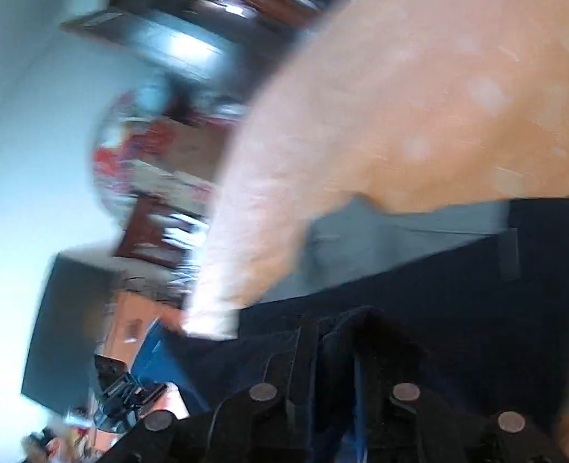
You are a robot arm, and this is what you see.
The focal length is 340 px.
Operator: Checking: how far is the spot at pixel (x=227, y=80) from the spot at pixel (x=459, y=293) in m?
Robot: 2.65
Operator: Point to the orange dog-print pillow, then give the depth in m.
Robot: Not found
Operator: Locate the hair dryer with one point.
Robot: Not in the image
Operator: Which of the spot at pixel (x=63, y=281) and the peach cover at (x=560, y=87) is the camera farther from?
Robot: spot at pixel (x=63, y=281)
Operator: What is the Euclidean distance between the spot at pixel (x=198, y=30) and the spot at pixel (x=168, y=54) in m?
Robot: 0.40
